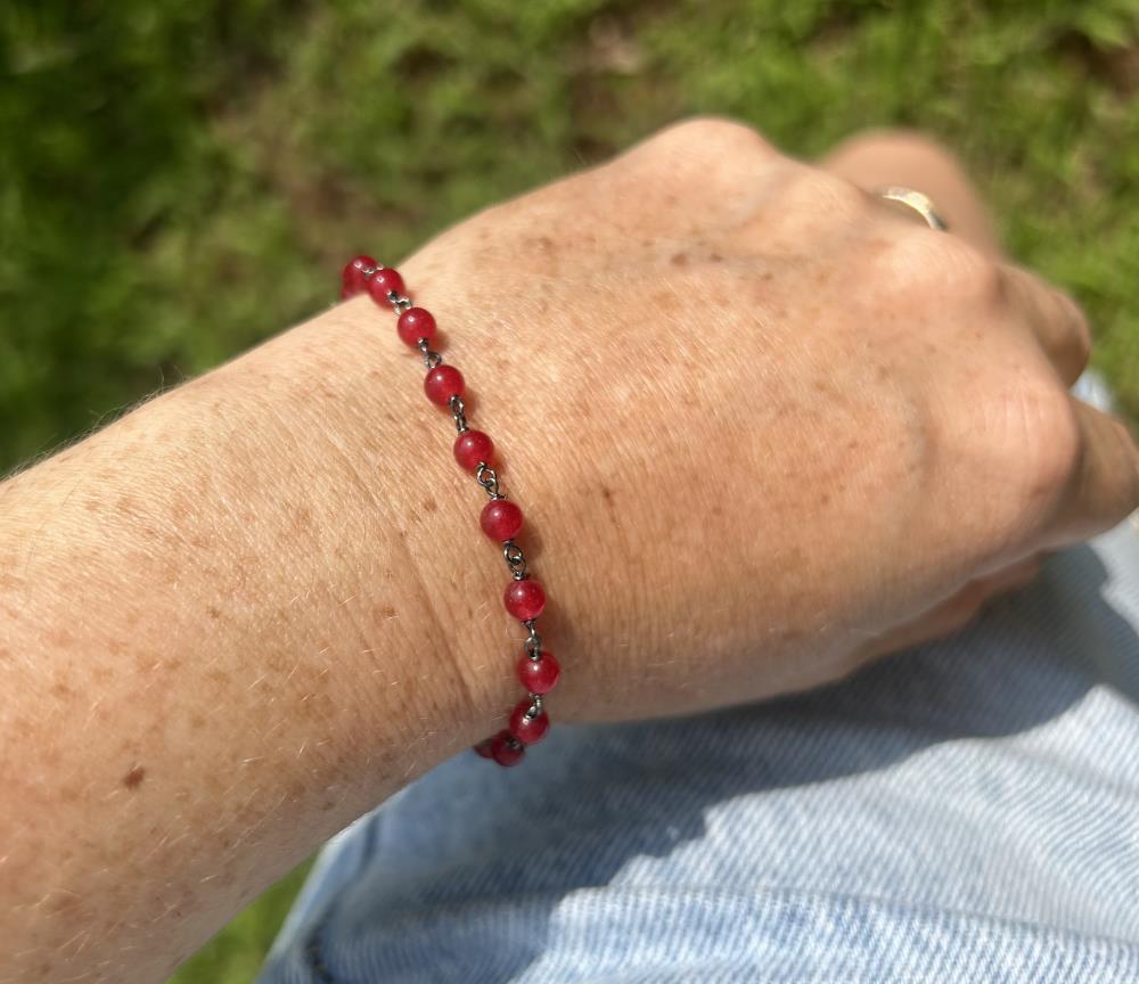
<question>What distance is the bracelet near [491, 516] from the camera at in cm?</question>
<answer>19.0 centimeters</answer>
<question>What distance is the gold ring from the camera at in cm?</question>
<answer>23.8 centimeters</answer>
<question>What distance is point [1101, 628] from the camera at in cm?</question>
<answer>24.4 centimeters</answer>
